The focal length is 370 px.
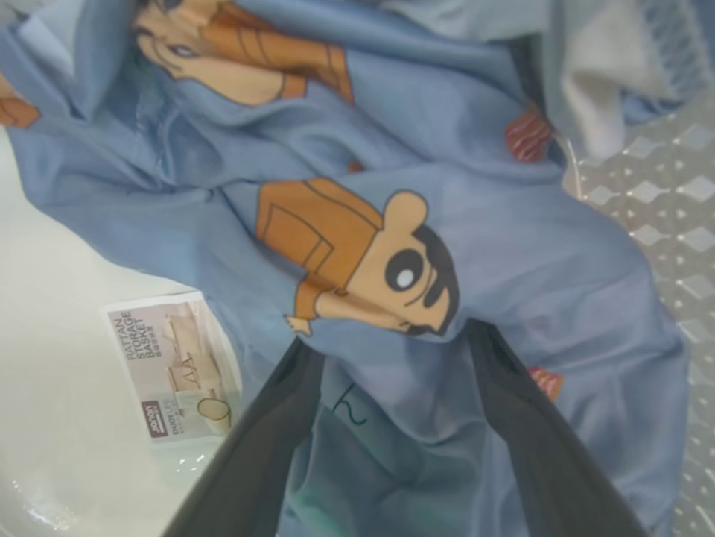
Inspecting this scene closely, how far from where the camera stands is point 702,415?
0.082 m

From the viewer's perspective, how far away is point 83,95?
3.30 inches

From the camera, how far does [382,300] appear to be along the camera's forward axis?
0.233ft

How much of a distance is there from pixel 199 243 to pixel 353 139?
51 mm

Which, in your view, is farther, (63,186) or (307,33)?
(63,186)

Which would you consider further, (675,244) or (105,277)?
(105,277)

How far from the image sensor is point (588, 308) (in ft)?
0.255

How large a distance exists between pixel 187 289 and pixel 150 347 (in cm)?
2.7

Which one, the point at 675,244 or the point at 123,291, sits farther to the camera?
the point at 123,291

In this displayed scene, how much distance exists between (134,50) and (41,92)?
0.104 ft

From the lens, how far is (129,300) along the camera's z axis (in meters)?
0.133

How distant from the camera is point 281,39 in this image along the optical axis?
6.4cm

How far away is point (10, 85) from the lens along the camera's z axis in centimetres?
9.0

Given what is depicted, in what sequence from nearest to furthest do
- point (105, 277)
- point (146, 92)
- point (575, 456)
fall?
point (575, 456)
point (146, 92)
point (105, 277)

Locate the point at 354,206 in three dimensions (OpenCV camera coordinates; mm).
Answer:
(-1, -12, 71)

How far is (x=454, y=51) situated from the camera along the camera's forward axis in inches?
2.43

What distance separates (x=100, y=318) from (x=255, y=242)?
9.0 cm

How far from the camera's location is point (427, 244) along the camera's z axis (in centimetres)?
6.9

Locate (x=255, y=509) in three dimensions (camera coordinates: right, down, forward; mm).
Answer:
(-17, 40, 63)

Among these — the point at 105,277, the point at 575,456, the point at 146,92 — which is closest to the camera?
the point at 575,456

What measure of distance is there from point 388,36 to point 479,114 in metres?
0.022

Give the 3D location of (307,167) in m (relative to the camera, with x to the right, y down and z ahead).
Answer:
(-0.010, -0.020, 0.073)

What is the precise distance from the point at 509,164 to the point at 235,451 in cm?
7.4
